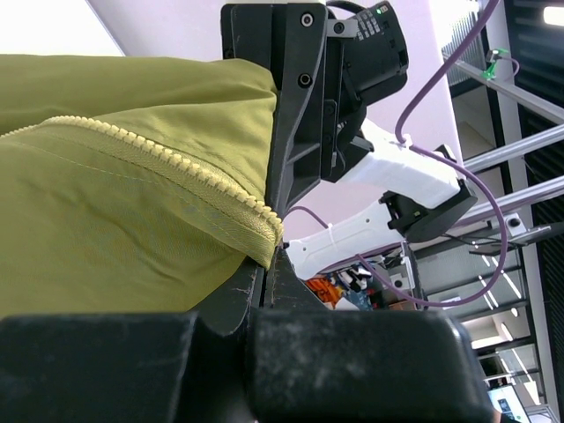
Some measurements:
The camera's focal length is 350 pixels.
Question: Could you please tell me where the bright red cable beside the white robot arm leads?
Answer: The cable beside the white robot arm is actually purple, not red.

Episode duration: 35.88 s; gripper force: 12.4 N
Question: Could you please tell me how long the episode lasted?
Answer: The episode lasted 35.88 seconds.

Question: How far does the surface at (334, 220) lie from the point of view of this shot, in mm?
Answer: 949 mm, roughly.

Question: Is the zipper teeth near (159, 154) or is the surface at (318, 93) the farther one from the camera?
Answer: the surface at (318, 93)

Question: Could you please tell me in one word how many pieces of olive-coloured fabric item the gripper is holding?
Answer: One

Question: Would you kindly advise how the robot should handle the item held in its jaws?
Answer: Keep a gentle but steady grip near the edge and move slowly, so that the fabric doesn't slip or snag.

